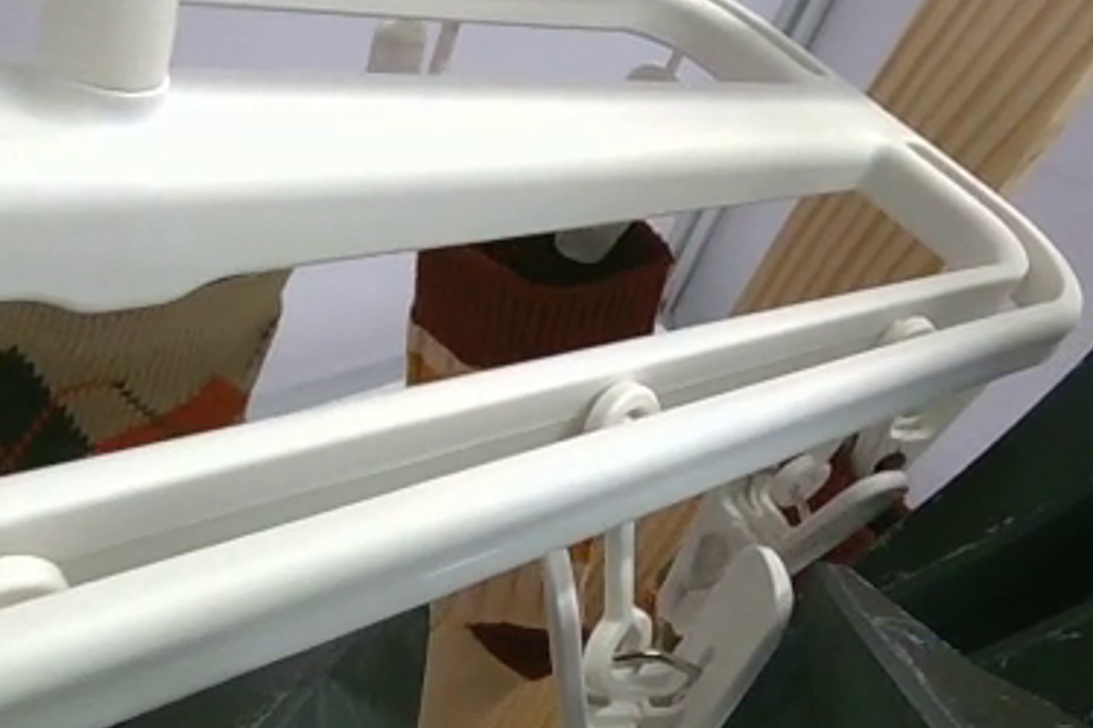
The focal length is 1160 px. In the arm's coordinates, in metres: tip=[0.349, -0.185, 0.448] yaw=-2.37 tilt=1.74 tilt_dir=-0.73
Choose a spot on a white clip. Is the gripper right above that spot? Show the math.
White clip: pixel (647, 711)
Where the gripper would land: (561, 614)
Offset right in the image ~ 0.015 m
Offset up in the image ~ -0.006 m
Image right, in the arm's axes = (cos(yaw), sin(yaw)) = (cos(-2.37), sin(-2.37)) = (-0.717, -0.697)
Image up, in the arm's axes = (-sin(yaw), cos(yaw)) = (0.697, -0.717)
Move = offset right * image right + offset up * image up = 0.015 * (-0.717, -0.697) + (-0.006) * (0.697, -0.717) = (-0.015, -0.006) m
Goal = tip + move = (0.349, -0.185) + (-0.015, -0.006) = (0.334, -0.191) m
Distance to move = sqrt((-0.015)**2 + (-0.006)**2) = 0.016 m
Lined up (within 0.02 m)? 0.016 < 0.02, so yes
